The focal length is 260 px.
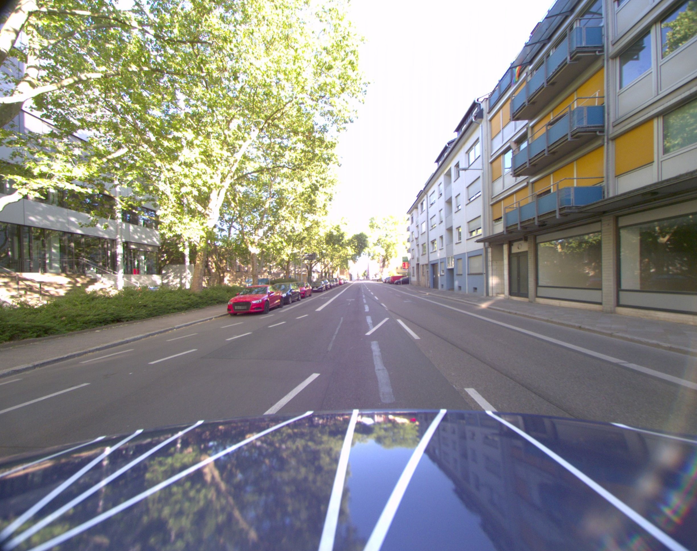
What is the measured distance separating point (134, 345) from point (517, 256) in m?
17.1

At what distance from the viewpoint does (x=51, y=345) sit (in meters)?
7.39

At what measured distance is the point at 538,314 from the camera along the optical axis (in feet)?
32.9

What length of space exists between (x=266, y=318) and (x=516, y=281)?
13.4 meters

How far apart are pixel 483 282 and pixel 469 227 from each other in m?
4.92

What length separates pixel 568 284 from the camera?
12.4 metres

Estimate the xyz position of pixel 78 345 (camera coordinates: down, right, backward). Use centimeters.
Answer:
(194, -742, -735)

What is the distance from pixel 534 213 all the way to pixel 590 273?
5.26 m

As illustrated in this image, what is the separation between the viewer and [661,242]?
1220cm

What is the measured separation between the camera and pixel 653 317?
7.42 m

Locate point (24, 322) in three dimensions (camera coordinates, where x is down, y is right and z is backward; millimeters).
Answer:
(1300, -8844, -7350)

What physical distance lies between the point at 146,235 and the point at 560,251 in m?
34.2

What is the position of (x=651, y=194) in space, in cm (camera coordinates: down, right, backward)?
(-213, 797, -657)

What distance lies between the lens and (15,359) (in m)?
6.16

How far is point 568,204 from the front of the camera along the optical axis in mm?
8832

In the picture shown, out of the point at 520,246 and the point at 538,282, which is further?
the point at 520,246

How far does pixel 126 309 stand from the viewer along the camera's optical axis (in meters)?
10.7

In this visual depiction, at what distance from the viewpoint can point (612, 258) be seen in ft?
28.2

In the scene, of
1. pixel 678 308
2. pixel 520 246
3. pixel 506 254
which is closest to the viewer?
pixel 678 308

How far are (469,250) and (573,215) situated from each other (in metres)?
11.3

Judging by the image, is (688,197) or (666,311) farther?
(666,311)

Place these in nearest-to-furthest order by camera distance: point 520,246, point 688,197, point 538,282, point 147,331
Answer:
point 688,197
point 147,331
point 538,282
point 520,246
